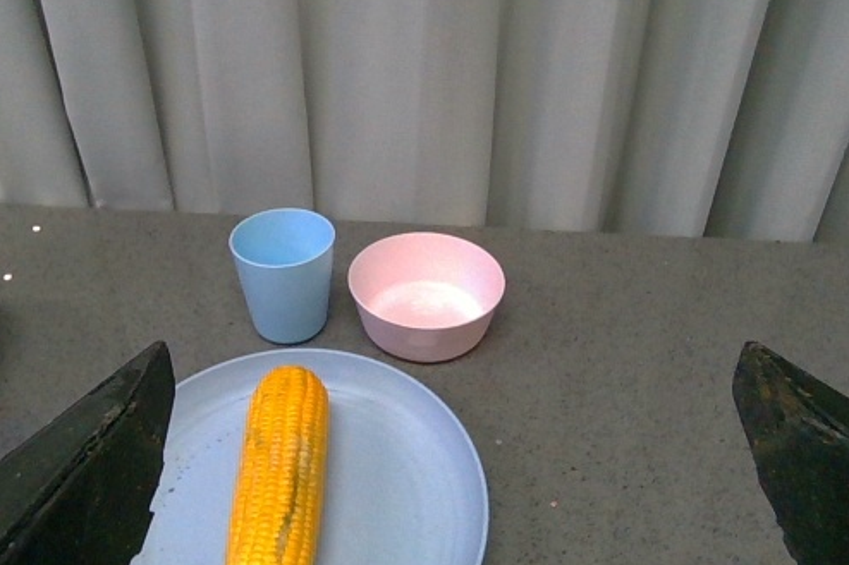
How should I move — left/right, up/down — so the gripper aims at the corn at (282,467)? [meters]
left 0.063 / down 0.233
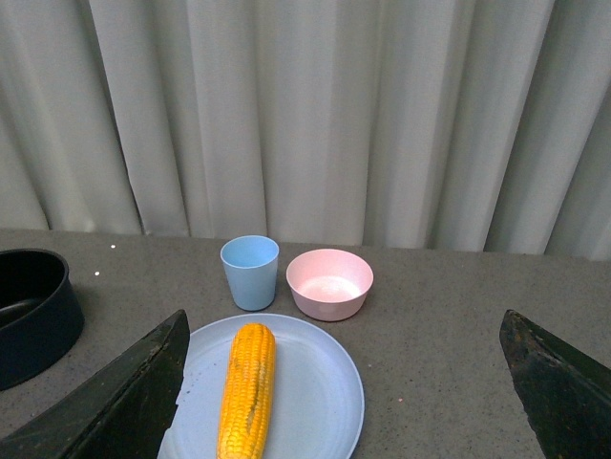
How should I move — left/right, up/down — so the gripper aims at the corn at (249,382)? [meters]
left 0.062 / down 0.234
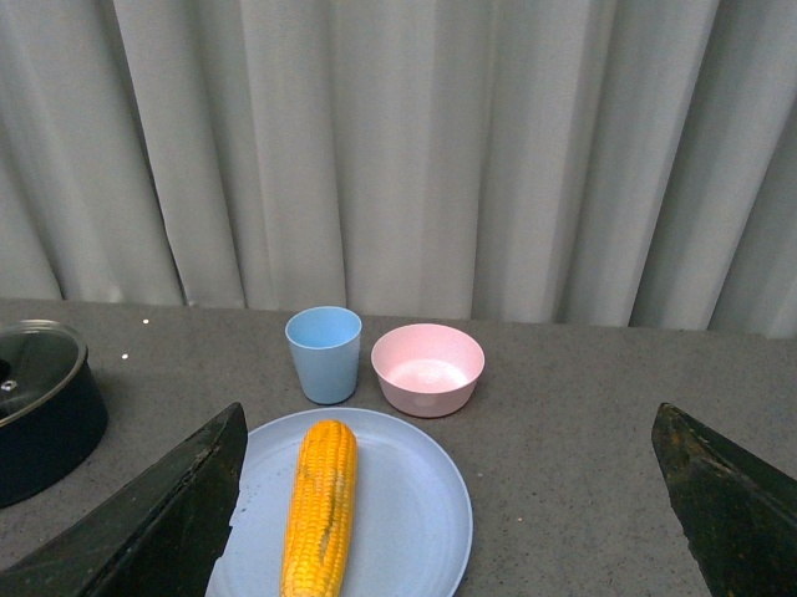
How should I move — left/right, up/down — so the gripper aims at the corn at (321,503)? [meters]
left 0.065 / down 0.235
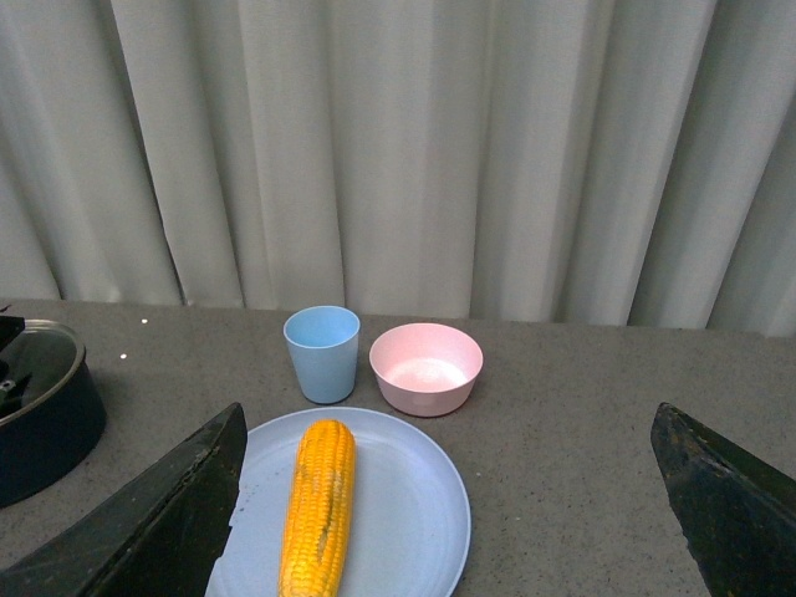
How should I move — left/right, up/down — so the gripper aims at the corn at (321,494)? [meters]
left 0.066 / down 0.235
